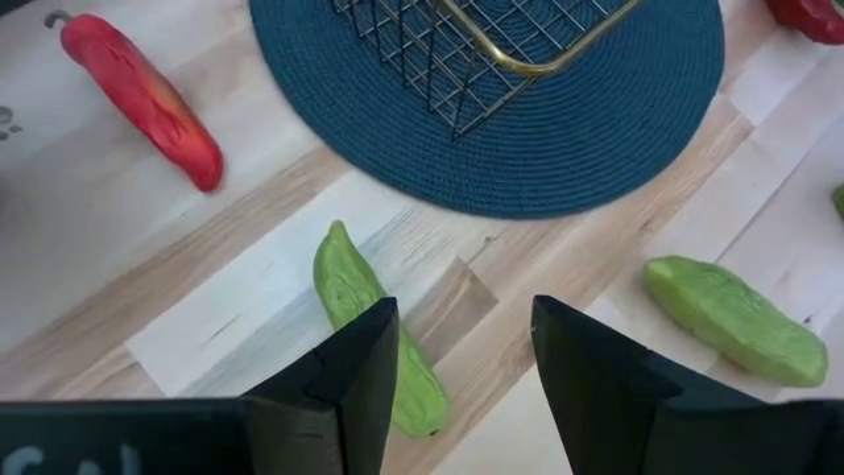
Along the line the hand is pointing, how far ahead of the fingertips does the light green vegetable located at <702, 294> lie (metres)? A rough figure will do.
0.14 m
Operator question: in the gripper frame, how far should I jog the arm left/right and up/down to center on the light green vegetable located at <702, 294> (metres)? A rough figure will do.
right by 0.16 m; down by 0.07 m
